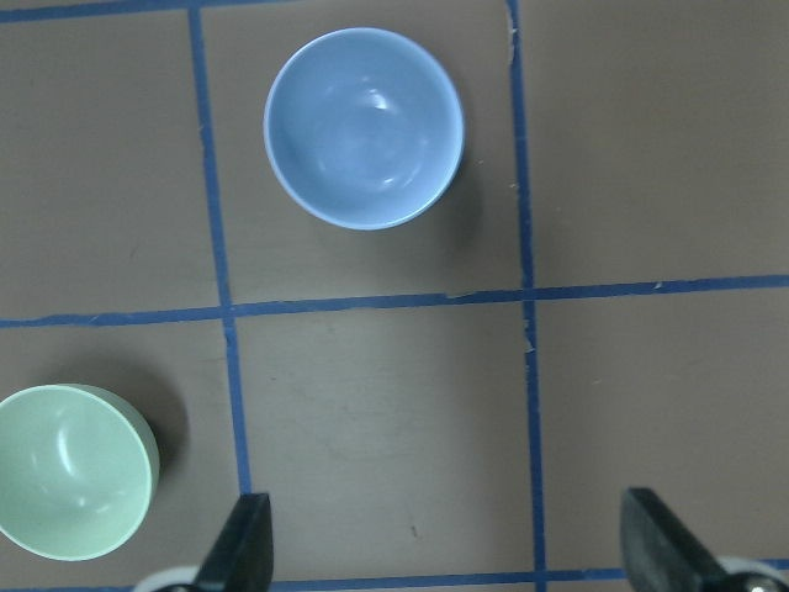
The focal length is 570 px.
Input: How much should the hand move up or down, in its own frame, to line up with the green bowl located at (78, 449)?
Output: 10.0 cm down
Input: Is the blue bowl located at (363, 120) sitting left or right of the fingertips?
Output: left
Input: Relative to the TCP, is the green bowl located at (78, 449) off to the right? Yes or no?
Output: no
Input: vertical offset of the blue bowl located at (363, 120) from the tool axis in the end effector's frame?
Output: 16.0 cm up
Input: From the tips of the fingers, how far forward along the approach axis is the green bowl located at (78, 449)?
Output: 29.4 cm
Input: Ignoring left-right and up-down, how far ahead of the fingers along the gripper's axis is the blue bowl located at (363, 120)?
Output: 28.9 cm
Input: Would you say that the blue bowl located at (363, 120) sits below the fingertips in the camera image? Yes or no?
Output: no
